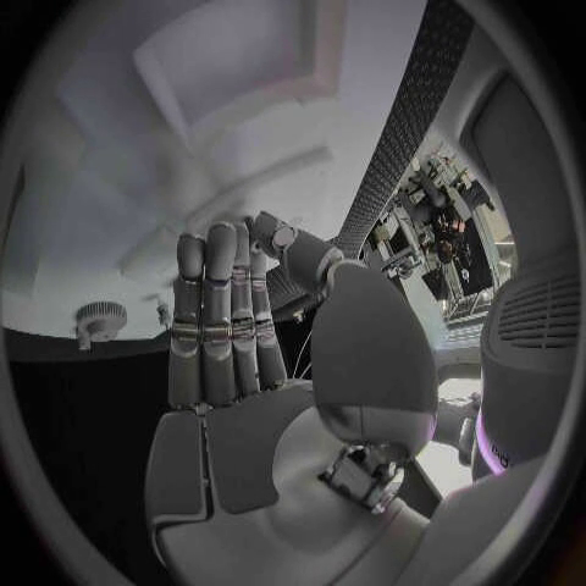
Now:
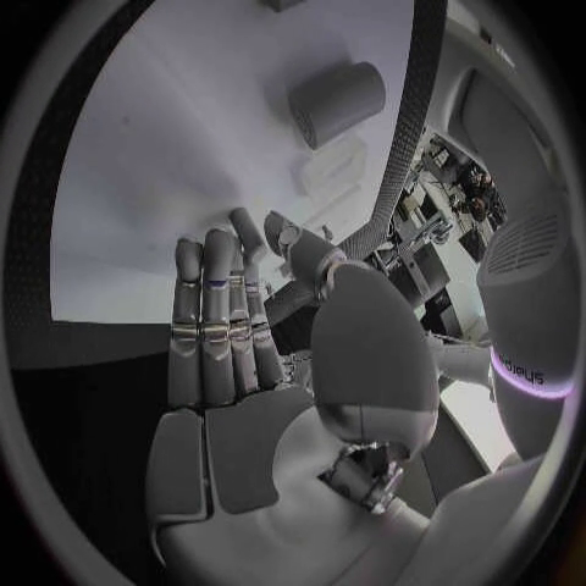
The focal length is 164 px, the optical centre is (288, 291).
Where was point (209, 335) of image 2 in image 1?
moved
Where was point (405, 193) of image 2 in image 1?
[379, 222]
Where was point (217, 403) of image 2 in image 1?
on the gripper
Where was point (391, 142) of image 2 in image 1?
[397, 91]
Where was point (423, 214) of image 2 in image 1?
[391, 247]
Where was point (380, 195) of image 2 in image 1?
[358, 201]
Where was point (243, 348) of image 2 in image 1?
moved
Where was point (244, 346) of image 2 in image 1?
moved
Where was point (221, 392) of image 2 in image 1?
on the gripper
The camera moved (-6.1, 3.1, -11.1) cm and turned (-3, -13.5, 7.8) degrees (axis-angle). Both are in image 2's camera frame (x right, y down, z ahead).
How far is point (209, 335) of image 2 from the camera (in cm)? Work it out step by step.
Match in image 1: it moved, so can't triangulate
Estimated depth: about 8.0 cm
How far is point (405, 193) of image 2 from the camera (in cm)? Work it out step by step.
Match in image 1: (379, 222)
Lens distortion: too large to triangulate
Estimated depth: about 106.4 cm
